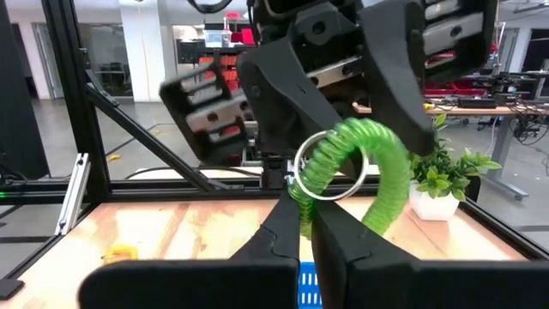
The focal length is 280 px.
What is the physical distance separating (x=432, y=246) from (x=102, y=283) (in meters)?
0.495

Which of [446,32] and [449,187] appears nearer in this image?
[446,32]

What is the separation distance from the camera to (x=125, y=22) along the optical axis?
4719 millimetres

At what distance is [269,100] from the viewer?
0.462ft

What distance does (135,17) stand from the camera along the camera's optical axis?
4.716 metres

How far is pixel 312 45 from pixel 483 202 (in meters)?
2.762

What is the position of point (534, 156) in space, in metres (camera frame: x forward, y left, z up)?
(3.250, -3.092, -0.027)

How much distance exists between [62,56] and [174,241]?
37.2cm

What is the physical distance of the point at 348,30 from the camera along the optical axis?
14.5 cm

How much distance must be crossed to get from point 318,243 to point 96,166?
577 millimetres

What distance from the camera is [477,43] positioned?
15.6 centimetres

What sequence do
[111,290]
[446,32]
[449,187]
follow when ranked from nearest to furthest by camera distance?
[111,290] < [446,32] < [449,187]

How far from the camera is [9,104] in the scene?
6.984 ft

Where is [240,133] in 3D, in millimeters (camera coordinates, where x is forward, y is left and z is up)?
(176, 22, 13)

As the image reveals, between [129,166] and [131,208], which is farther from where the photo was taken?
[129,166]

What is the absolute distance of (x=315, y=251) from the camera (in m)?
0.088

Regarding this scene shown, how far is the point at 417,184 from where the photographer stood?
479 millimetres

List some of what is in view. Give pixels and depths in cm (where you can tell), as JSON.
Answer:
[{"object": "metal ring", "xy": [335, 197]}, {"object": "coil", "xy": [377, 150], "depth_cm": 9.4}]
